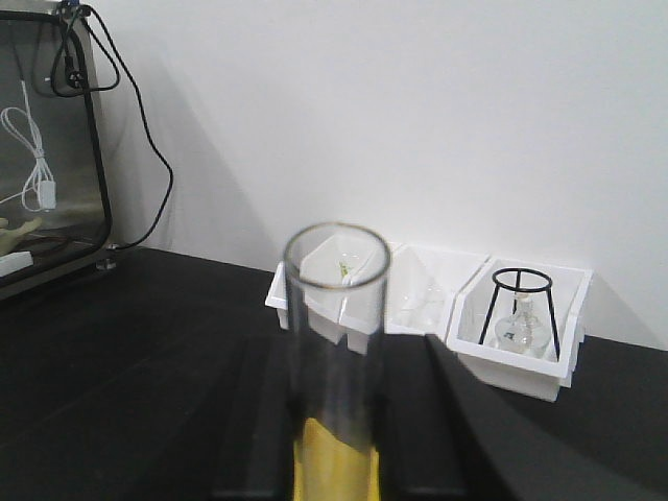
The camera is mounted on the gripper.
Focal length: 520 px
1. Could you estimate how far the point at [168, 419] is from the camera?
67.4 cm or so.
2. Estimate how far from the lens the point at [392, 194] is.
Its depth is about 94.6 cm.
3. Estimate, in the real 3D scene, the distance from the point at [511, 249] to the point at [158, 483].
About 85.2 cm, straight-line.
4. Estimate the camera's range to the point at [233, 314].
Roughly 95.8 cm.
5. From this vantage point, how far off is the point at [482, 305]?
It's about 77.5 cm away.
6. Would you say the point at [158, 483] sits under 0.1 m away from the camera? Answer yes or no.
Yes
